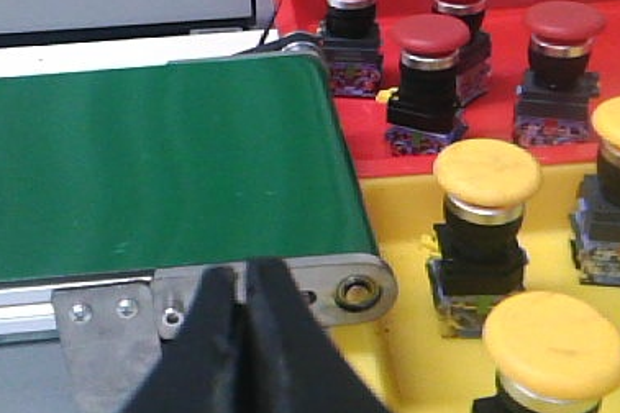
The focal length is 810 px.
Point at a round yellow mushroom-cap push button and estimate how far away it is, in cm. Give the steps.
Location: (558, 353)
Opposite edges: (511, 392), (593, 309)
Apparent size = √((593 − 511)² + (392 − 309)²) = 117 px
Real size ≈ 3.5 cm
Distance = focal length × real size ÷ apparent size = 810 × 3.5 ÷ 117 = 24.2 cm
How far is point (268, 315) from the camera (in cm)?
9.5
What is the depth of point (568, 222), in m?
0.373
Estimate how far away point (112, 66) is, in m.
0.558
